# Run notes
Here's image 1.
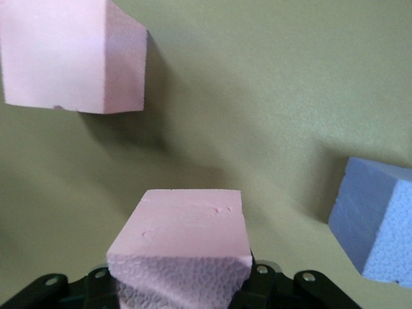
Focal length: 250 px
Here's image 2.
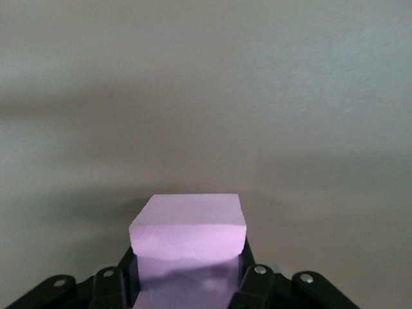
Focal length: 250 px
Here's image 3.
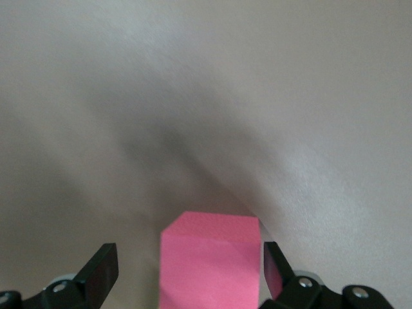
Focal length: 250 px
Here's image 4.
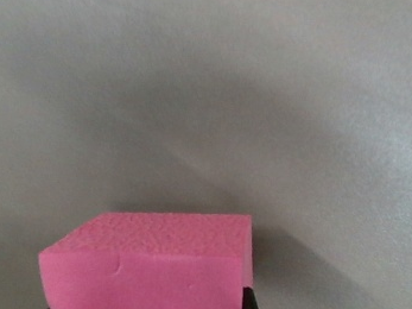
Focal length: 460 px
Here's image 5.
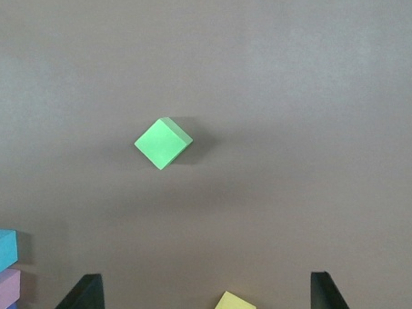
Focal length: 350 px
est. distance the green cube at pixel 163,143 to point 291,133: 0.210m
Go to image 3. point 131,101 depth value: 0.216m
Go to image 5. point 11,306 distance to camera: 0.700m
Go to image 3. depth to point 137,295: 0.213m
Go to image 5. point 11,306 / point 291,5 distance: 0.749m
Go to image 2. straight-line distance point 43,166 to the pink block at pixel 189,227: 0.190m
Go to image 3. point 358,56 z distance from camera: 0.188m
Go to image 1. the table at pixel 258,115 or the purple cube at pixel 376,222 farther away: the table
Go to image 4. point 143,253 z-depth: 0.130m
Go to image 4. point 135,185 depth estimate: 0.212m
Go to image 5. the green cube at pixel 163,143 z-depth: 0.548m
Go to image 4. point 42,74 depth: 0.218m
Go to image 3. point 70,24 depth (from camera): 0.225m
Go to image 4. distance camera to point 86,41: 0.212m
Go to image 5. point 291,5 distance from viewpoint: 0.545m
